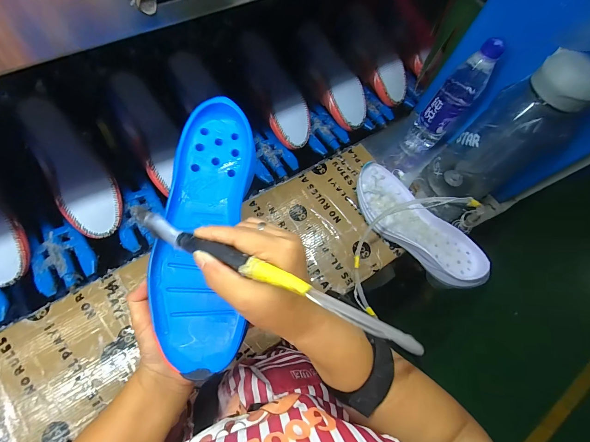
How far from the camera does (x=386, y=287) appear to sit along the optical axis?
4.592 feet

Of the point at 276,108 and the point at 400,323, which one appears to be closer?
the point at 276,108

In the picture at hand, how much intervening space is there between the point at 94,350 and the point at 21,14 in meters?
0.516

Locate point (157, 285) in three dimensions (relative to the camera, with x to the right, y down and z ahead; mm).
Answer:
(-137, 65, 287)

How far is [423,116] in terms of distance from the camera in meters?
0.572

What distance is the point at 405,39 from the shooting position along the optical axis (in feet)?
2.369

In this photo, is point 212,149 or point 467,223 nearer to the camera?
point 212,149

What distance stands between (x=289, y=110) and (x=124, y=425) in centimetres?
56.9

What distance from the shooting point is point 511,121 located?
0.429 meters

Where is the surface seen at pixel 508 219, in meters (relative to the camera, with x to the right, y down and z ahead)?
(1.100, -0.006, 1.480)

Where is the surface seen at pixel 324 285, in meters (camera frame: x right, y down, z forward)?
(0.050, 0.111, 0.497)

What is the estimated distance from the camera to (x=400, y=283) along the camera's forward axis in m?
1.348

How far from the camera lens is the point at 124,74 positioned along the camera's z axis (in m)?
0.518

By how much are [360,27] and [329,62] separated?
0.417ft

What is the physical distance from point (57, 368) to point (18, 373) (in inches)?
1.86

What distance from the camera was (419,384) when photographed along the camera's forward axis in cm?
25.4

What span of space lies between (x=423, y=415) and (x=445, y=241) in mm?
354

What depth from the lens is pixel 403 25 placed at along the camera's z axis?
740 millimetres

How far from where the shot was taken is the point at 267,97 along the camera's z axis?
63.1cm

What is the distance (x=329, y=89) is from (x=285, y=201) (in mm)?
293

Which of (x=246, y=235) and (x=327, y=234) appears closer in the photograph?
(x=246, y=235)

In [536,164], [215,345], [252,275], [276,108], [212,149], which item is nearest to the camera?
[252,275]

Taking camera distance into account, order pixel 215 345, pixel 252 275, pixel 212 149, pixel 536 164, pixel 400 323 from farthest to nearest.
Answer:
1. pixel 400 323
2. pixel 536 164
3. pixel 212 149
4. pixel 215 345
5. pixel 252 275
